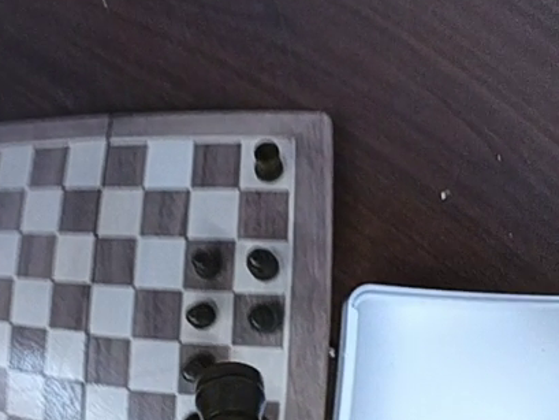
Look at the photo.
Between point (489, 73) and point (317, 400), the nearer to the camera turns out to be point (317, 400).
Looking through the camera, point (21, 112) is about 0.33 m away.
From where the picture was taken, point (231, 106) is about 0.32 m away.
